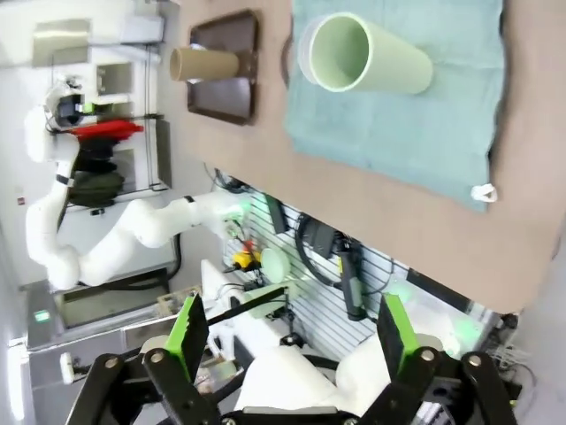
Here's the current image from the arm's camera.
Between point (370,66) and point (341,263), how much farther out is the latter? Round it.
around 47cm
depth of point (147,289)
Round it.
around 551cm
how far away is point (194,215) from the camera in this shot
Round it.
around 105cm
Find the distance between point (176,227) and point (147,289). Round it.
around 516cm
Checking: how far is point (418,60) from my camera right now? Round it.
around 33cm
